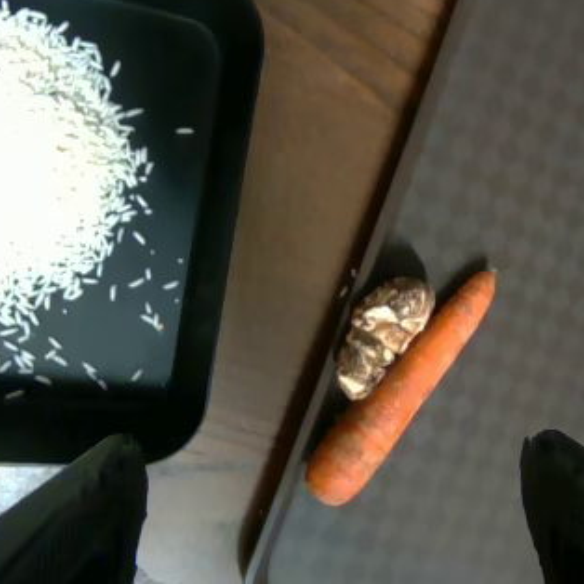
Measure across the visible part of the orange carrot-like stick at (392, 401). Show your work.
Real size: about 13.4 cm
Edge pixels: (317, 496), (495, 273)
Size in pixels = sqrt((495 - 317)^2 + (496 - 273)^2) = 285 px
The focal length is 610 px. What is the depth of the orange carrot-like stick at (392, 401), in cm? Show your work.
Distance from the camera = focal length * real size / size in pixels = 610 * 13.4 / 285 = 28.7 cm
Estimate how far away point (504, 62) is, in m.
0.303
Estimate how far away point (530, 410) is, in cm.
33.2
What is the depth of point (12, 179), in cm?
23.5
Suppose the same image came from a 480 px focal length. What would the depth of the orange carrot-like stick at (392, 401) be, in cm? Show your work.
Distance from the camera = focal length * real size / size in pixels = 480 * 13.4 / 285 = 22.6 cm
